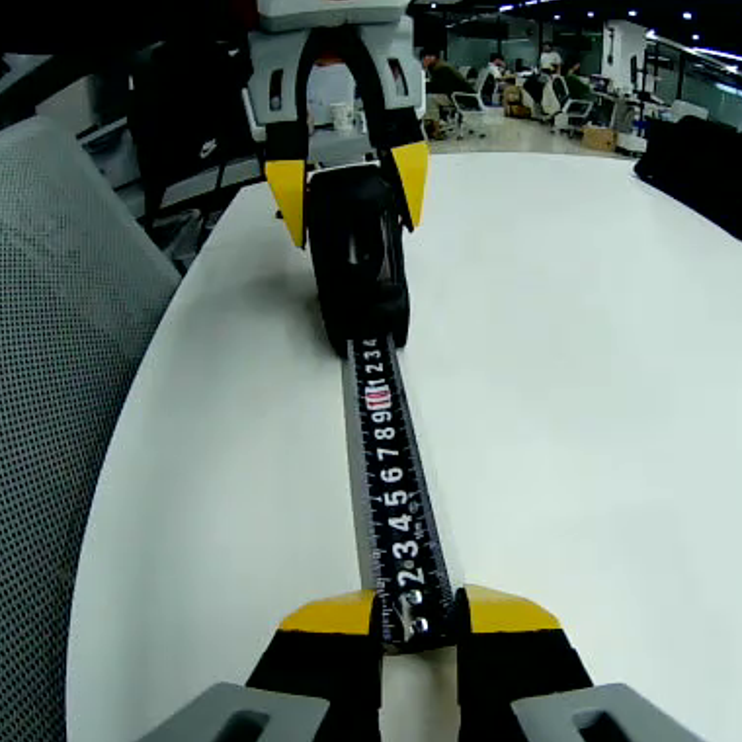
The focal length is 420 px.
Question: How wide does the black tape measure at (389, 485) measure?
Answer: That'd be about 1.0 in.

